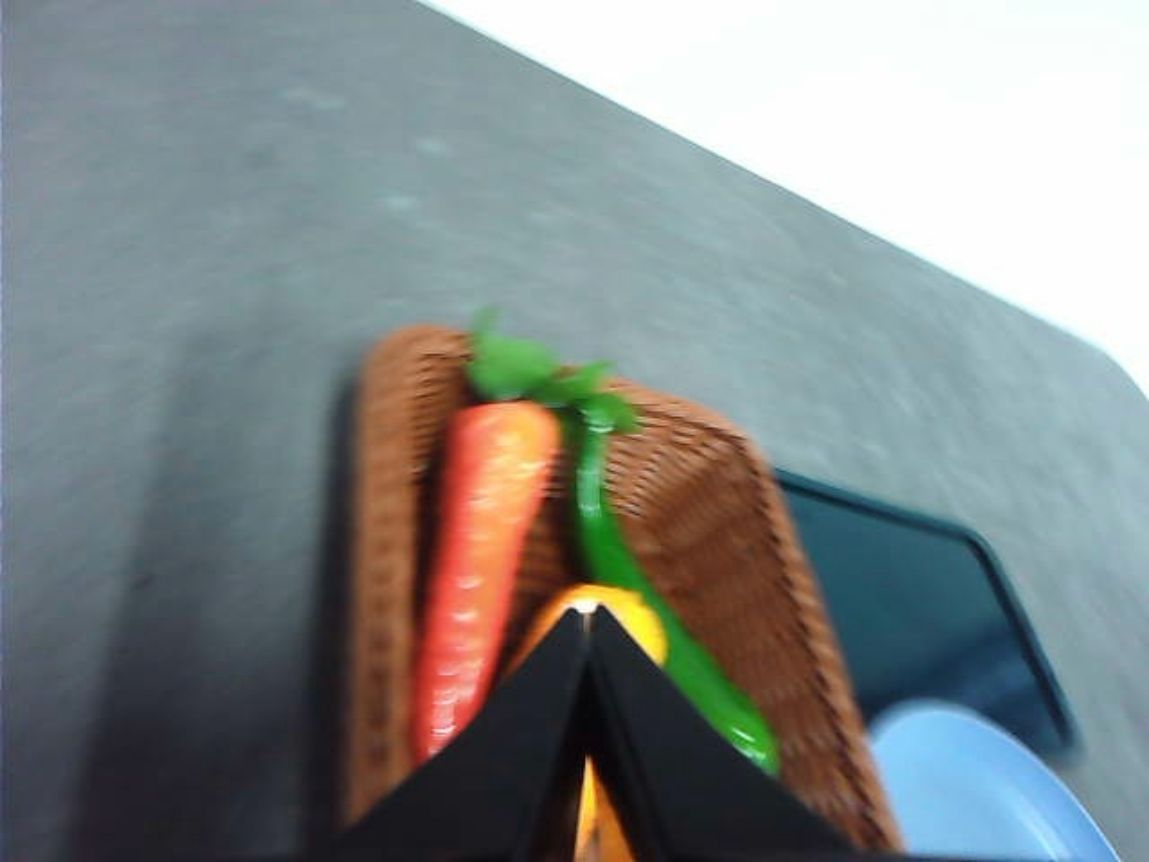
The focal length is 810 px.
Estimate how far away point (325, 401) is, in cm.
35.6
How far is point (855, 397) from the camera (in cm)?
63.8
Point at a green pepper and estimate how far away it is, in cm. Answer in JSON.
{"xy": [613, 564], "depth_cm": 33.6}
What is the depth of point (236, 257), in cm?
38.1
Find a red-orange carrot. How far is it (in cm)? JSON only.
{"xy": [499, 444], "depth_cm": 29.5}
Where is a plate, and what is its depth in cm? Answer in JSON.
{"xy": [972, 791], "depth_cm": 42.1}
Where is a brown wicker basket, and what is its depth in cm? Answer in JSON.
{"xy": [695, 494], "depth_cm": 39.8}
